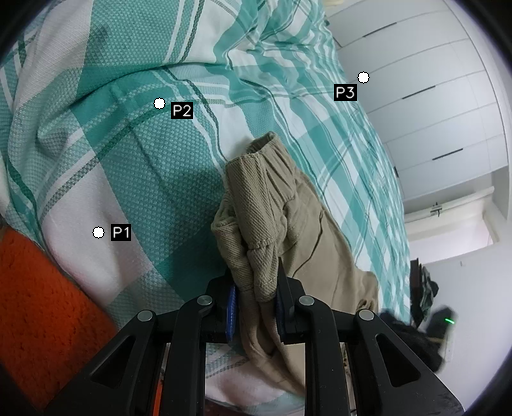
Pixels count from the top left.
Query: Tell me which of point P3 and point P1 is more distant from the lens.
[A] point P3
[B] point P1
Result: [A] point P3
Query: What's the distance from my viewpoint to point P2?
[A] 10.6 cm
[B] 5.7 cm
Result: [A] 10.6 cm
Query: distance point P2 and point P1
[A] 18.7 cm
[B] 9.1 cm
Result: [B] 9.1 cm
